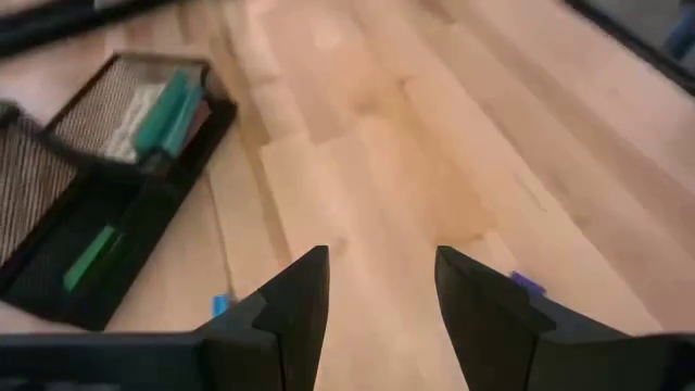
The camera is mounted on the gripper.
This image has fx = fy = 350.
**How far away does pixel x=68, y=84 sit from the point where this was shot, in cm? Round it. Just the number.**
37

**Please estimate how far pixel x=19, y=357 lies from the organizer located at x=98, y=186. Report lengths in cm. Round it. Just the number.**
29

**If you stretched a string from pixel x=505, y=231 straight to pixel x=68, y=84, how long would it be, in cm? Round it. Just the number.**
45

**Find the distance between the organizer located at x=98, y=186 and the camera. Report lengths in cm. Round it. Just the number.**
27

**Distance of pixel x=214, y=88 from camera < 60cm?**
Yep.

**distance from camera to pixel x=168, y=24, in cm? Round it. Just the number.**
41

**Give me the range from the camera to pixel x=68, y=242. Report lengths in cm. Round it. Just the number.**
26

